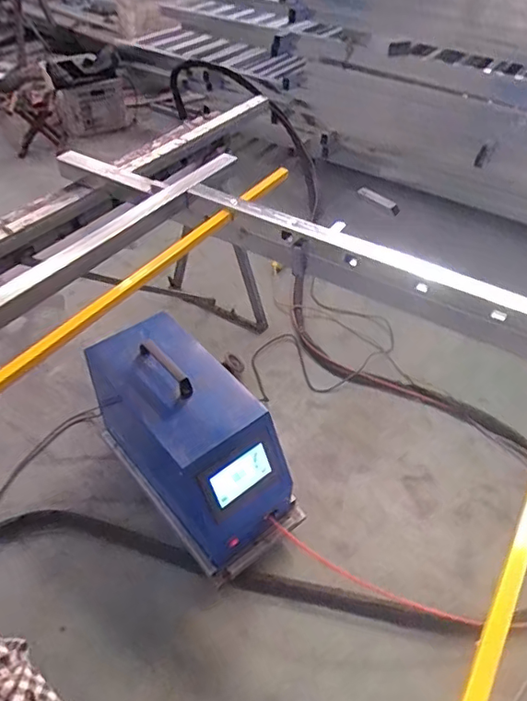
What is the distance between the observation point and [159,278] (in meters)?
2.20

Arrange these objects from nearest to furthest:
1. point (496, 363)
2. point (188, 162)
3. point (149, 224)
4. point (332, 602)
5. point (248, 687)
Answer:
point (149, 224)
point (248, 687)
point (332, 602)
point (188, 162)
point (496, 363)

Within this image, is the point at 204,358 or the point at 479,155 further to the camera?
the point at 479,155

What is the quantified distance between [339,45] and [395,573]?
223.9 centimetres

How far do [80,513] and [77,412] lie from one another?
1.230 ft

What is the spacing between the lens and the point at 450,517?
1515 millimetres

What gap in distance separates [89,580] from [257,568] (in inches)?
16.81

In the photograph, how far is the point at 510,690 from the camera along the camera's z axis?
4.000 ft

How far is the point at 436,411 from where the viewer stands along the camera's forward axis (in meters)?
1.79

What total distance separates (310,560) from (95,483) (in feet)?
2.12

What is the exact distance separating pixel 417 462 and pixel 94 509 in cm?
96.1

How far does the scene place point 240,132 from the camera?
258.9 centimetres

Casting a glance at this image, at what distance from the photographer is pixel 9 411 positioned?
68.68 inches

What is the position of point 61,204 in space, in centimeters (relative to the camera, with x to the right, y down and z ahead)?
(-46.8, -33.8, 124.3)

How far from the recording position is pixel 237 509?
50.01 inches

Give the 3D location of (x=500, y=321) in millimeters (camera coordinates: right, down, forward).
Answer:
(409, -50, 925)

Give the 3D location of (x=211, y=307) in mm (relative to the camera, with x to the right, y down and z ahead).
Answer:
(-196, -162, 2025)

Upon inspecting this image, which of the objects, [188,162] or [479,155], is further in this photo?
[479,155]

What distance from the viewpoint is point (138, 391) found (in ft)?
4.48

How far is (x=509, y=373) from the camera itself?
6.289ft

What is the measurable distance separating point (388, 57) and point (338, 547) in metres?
2.12

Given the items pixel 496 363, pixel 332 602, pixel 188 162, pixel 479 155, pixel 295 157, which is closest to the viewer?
pixel 332 602

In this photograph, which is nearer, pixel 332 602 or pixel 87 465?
pixel 332 602
